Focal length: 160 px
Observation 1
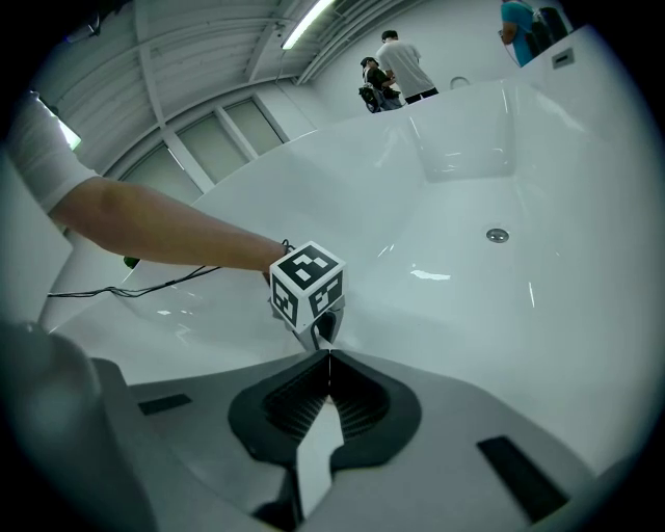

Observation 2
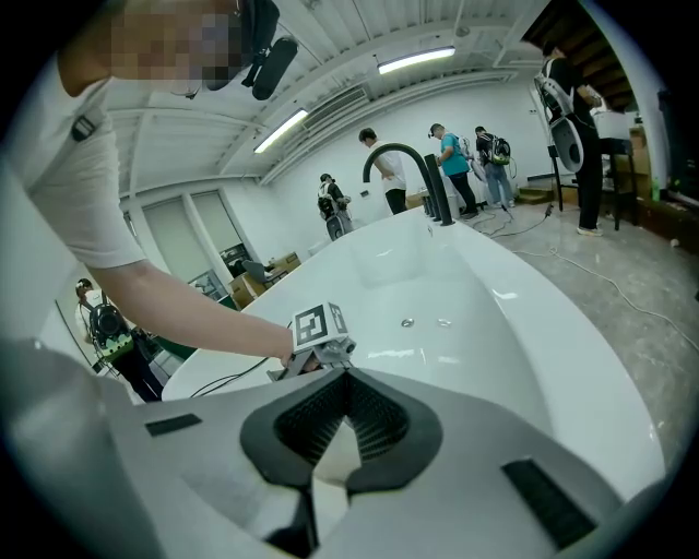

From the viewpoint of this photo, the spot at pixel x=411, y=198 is 246 cm away.
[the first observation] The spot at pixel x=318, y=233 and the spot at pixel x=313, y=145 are 26 cm apart.
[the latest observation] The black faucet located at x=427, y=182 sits 44 cm from the camera.
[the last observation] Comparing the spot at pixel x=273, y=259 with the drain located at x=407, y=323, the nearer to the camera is the drain located at x=407, y=323.
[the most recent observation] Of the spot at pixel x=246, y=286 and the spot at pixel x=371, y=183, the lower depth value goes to the spot at pixel x=246, y=286.
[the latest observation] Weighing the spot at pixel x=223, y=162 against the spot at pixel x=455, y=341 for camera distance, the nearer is the spot at pixel x=455, y=341.
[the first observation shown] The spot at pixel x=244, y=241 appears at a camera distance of 21 cm.
